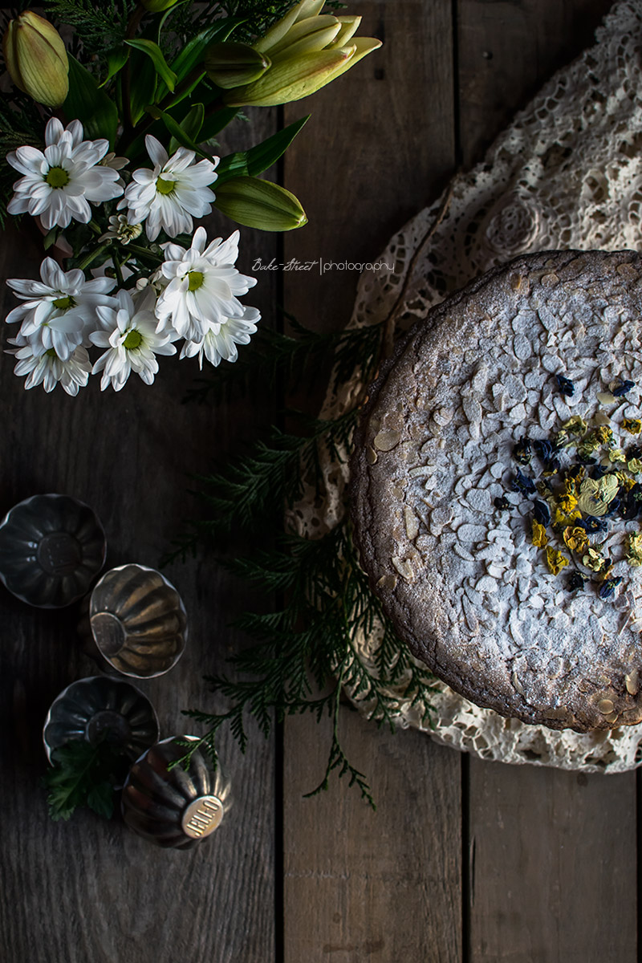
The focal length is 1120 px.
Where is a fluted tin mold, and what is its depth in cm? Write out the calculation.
Location: (102, 716)
Endpoints: (47, 714), (157, 718)
Span in the image = √((157 - 47)² + (718 - 714)²) = 110 px
Physical span ≈ 6.9 cm
Distance = focal length · physical span / span in the image = 1120 · 6.9 / 110 = 70.3 cm
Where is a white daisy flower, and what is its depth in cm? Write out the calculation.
Location: (62, 176)
Endpoints: (6, 208), (107, 148)
Span in the image = √((107 - 6)² + (208 - 148)²) = 117 px
Physical span ≈ 5.4 cm
Distance = focal length · physical span / span in the image = 1120 · 5.4 / 117 = 51.7 cm
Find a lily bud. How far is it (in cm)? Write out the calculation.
Location: (292, 79)
Endpoints: (227, 105), (354, 52)
Span in the image = √((354 - 227)² + (105 - 52)²) = 138 px
Physical span ≈ 6.4 cm
Distance = focal length · physical span / span in the image = 1120 · 6.4 / 138 = 51.9 cm
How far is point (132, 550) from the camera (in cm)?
73.2
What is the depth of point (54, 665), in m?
0.728
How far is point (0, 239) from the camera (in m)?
0.728
